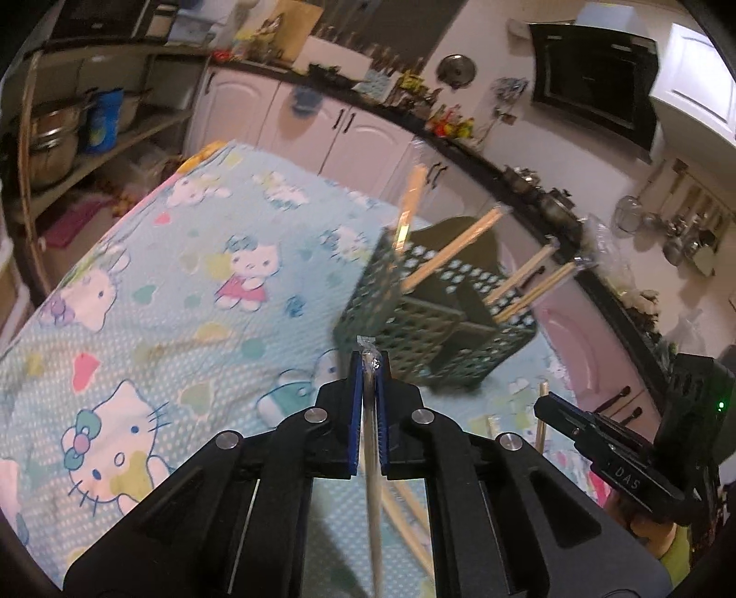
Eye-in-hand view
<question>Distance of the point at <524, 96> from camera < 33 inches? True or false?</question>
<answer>false</answer>
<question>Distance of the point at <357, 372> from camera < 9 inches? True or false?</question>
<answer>true</answer>
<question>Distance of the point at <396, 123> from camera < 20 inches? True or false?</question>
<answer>false</answer>
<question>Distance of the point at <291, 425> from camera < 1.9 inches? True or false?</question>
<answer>false</answer>
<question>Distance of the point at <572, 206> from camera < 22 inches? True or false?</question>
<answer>false</answer>
